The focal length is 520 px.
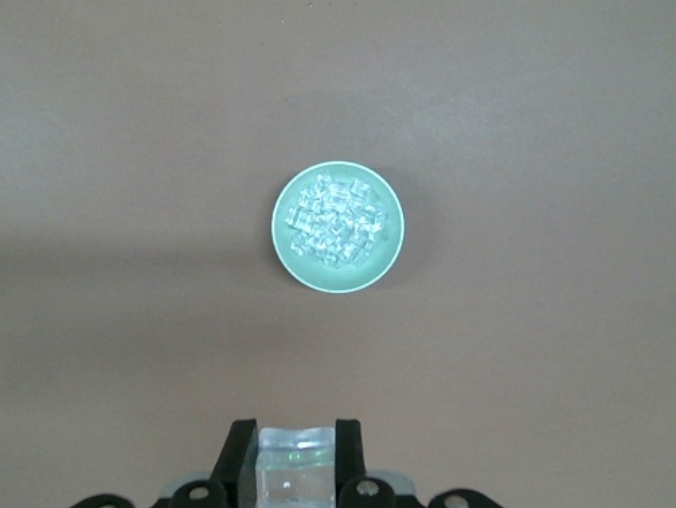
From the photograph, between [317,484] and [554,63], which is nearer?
[317,484]

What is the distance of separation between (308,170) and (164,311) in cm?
24.0

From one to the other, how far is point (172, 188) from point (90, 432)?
315 millimetres

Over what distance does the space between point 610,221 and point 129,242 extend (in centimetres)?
53.9

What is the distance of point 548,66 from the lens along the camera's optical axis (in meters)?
0.55

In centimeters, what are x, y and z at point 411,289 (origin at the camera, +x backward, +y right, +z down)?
(-59.1, 8.3, 4.0)

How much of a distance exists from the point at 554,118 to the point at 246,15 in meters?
0.35

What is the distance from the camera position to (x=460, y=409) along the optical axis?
0.61m

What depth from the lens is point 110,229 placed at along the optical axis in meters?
0.58

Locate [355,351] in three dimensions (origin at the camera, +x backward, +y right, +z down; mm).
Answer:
(-603, 20, 113)

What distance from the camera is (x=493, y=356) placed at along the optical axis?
0.60 meters

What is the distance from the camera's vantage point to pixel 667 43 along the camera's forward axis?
21.57 inches

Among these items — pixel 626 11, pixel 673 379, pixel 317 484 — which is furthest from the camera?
pixel 673 379

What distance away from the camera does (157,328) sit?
0.60 m

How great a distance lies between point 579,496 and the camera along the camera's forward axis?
63.0cm

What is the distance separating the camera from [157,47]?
55.2 cm

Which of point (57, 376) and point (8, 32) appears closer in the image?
point (8, 32)

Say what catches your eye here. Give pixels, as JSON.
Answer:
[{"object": "clear ice cube", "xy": [296, 479]}]
